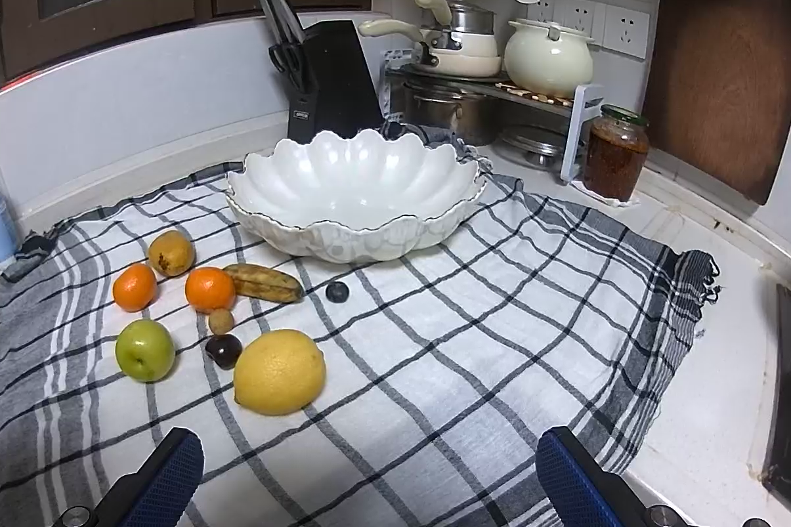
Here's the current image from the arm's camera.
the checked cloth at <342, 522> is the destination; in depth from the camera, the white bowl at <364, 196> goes closer
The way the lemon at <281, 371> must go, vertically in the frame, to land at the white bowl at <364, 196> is up.
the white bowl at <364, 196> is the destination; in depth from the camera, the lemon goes farther
